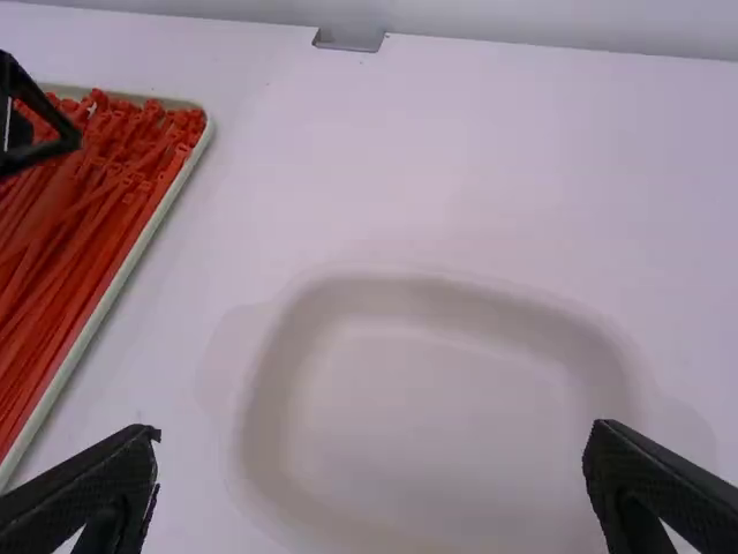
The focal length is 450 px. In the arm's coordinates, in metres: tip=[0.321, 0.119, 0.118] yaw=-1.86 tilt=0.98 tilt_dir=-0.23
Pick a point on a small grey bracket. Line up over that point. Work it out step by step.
Small grey bracket: pixel (331, 39)
Spot straight below the gripper: (401, 503)
Error right in the picture ~ -0.052 m
Error up in the picture ~ 0.399 m
Picture right, in the arm's axes = (cos(yaw), sin(yaw)) = (cos(-1.86), sin(-1.86)) = (-0.285, -0.958)
Picture up, in the arm's axes = (-sin(yaw), cos(yaw)) = (0.958, -0.285)
Move = error right * picture right + error up * picture up = -0.052 * (-0.285, -0.958) + 0.399 * (0.958, -0.285) = (0.397, -0.064) m
Target = tip + move = (0.321, 0.119) + (0.397, -0.064) = (0.718, 0.055) m
Distance to move = sqrt(0.397**2 + (-0.064)**2) = 0.402 m
Lined up to begin with (within 0.02 m)? 0.402 >= 0.02, so no
